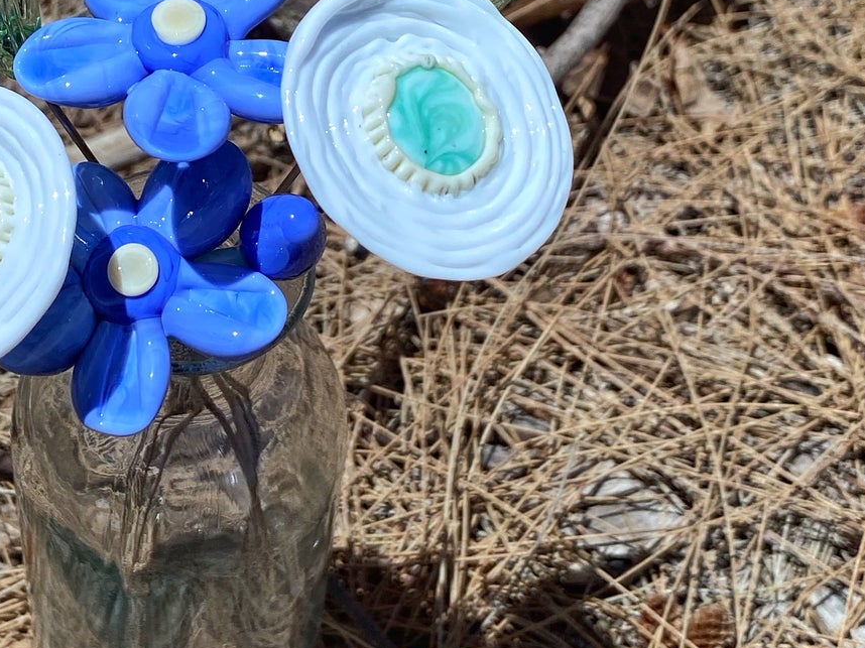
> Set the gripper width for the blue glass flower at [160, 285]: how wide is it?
5.6 cm
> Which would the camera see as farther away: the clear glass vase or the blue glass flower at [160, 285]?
the clear glass vase
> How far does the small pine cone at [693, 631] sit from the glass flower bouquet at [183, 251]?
26.5 cm
